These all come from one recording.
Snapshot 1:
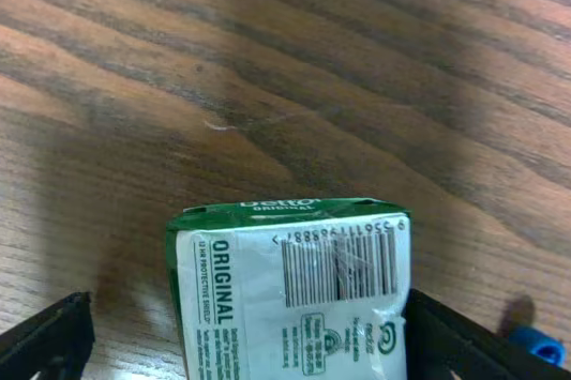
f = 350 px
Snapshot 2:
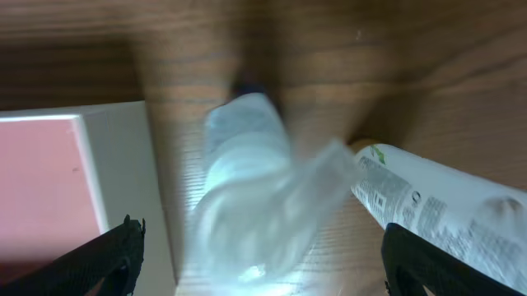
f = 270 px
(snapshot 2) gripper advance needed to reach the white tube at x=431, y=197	4.0cm
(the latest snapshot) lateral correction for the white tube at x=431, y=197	8.6cm right
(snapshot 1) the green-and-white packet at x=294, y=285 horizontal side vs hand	Right
